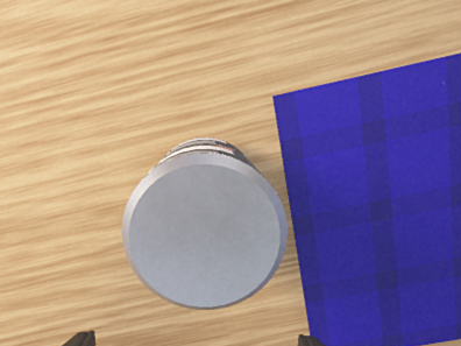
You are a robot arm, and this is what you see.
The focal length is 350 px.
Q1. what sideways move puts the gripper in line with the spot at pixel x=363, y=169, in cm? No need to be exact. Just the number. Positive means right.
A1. 11

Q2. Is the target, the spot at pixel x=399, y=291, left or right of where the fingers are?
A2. right

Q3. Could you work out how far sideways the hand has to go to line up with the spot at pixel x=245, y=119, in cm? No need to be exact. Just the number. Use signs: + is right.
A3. 3

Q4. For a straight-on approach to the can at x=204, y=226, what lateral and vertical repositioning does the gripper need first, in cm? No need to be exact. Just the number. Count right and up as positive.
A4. 0, 2

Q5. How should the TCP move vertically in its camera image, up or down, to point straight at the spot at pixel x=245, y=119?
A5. up

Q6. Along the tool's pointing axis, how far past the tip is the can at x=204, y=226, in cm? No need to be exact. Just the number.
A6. 5

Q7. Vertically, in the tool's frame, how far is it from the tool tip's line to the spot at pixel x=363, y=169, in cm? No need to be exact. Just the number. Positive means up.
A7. 3

